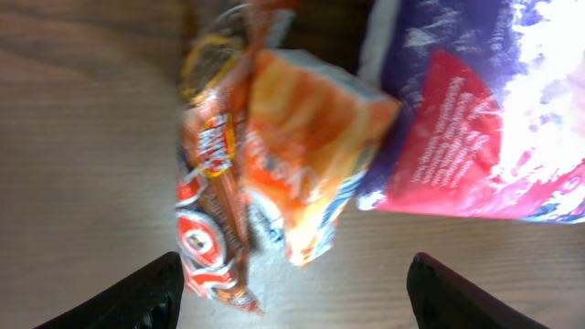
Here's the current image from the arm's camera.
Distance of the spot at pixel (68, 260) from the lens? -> 16.5 cm
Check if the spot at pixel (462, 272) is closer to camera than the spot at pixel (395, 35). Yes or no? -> no
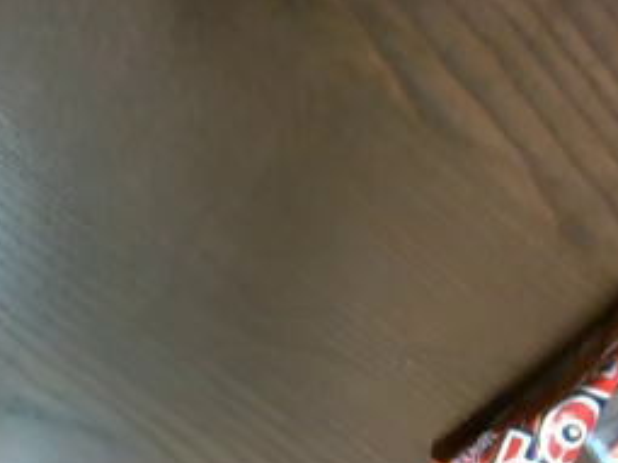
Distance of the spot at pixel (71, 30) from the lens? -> 28.1 cm
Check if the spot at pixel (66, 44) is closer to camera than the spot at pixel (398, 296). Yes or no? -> yes
